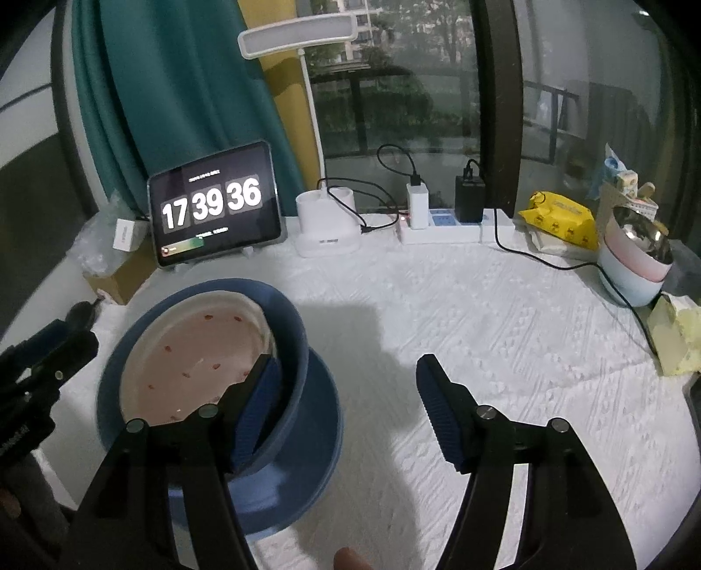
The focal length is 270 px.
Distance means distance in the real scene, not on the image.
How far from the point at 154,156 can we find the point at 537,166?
82.4cm

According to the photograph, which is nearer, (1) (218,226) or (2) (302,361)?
(2) (302,361)

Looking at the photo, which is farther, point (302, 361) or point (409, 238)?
point (409, 238)

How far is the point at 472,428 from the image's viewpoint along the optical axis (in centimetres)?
6.8

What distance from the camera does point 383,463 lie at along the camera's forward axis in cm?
17.1

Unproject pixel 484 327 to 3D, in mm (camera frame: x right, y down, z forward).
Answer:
(145, 43, 257)

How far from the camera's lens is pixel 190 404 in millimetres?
170

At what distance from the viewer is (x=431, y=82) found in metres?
0.401

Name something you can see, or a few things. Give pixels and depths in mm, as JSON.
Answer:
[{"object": "blue plate", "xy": [320, 421], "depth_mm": 169}, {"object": "round blue bowl", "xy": [289, 351], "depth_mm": 151}]

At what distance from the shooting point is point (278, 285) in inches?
13.90

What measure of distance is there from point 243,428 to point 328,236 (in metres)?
0.362

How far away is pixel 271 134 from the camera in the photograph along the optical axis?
0.374m

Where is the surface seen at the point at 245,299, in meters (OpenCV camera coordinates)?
(-0.068, 0.009, 0.173)

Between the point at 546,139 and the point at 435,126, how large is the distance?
0.258 meters

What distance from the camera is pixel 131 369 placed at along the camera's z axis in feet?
0.460

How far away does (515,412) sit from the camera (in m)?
0.180

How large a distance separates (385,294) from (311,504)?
0.240m

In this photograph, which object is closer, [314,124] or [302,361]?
[302,361]
